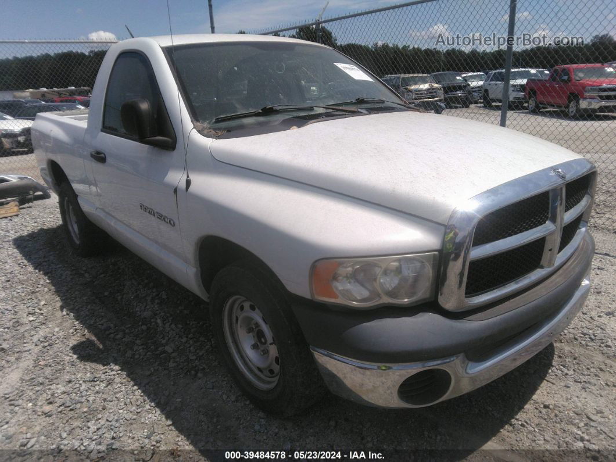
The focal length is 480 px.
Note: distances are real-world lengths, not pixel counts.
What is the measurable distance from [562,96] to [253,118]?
12.4 meters

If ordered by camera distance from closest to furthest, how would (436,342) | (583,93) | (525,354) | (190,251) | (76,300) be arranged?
(436,342), (525,354), (190,251), (76,300), (583,93)

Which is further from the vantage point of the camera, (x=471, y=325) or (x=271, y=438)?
(x=271, y=438)

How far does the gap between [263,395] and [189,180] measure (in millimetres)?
1198

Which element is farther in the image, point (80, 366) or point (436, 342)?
point (80, 366)

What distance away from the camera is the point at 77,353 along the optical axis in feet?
10.4

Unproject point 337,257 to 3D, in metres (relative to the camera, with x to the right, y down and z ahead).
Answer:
(0.12, 0.10, 1.85)

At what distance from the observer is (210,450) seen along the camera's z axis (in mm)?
2332

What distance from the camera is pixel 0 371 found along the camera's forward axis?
9.98 ft

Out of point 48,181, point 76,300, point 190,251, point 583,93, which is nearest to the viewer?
point 190,251

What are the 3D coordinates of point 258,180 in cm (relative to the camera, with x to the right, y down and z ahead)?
(-24, -24, 229)

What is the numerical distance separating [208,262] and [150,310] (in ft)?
4.43

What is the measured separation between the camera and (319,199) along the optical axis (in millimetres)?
2068

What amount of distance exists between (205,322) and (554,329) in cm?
231

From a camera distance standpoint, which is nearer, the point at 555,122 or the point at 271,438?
the point at 271,438

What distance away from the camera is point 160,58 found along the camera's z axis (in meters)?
2.96

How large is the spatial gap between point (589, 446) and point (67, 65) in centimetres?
1104

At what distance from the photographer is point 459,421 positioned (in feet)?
8.00

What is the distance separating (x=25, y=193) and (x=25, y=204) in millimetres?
167

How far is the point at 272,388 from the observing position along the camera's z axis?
2.43 m

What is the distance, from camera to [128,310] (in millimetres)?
3750

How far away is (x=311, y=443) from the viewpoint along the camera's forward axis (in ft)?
7.73

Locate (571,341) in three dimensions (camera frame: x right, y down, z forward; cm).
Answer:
(168, 71, 305)
